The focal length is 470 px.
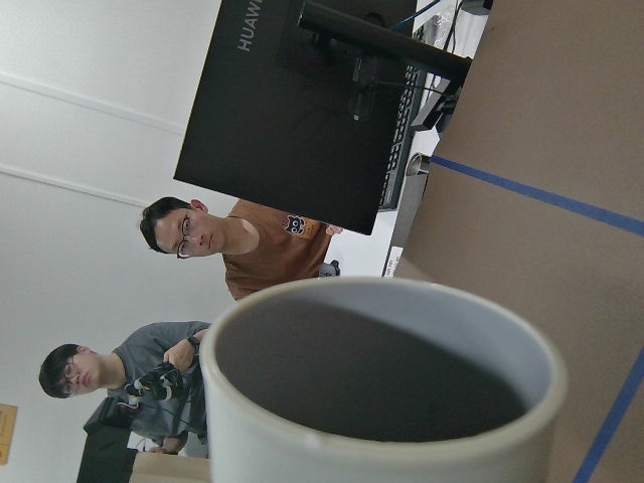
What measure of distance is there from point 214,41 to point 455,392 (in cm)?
66.4

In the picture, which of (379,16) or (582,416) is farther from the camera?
(379,16)

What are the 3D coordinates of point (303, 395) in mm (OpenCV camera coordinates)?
(-6, 49, 146)

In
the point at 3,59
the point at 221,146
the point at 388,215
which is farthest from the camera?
the point at 3,59

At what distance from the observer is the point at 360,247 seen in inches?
45.77

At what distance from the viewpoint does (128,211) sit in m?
2.448

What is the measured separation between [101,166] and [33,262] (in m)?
0.613

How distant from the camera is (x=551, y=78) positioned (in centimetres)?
47.5

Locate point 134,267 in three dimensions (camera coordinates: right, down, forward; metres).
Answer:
(-1.026, 0.147, 2.528)

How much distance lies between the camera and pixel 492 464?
86 mm

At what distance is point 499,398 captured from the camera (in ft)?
0.445

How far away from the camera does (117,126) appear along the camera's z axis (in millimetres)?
2328

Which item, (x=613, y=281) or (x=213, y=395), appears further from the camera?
(x=613, y=281)

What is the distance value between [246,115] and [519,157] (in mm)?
387

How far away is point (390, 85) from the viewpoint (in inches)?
30.05

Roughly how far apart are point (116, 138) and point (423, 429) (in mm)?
2507

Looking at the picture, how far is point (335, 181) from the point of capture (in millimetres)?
736

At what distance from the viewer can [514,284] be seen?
45.7 centimetres

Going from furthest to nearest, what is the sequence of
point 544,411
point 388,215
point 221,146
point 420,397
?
point 388,215
point 221,146
point 420,397
point 544,411

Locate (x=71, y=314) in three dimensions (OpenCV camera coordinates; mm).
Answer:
(-1358, 402, 2513)

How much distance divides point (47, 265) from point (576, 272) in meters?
2.614

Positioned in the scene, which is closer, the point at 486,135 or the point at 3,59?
the point at 486,135

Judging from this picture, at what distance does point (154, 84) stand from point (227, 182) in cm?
191.9
